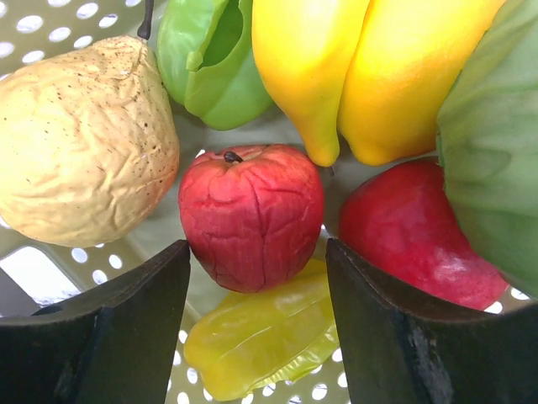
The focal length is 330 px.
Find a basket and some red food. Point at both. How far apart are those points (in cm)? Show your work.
Basket: at (99, 263), depth ~ 16.3 cm
Red food: at (250, 214), depth ~ 12.3 cm
Difference across the image ~ 8.2 cm
Depth difference = 16.3 - 12.3 = 4.0 cm
Distance = sqrt(difference across the image**2 + depth difference**2) = sqrt(8.2**2 + 4.0**2) = 9.1 cm
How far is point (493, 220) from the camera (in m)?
0.079
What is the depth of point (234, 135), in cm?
17.4
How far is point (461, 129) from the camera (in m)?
0.084
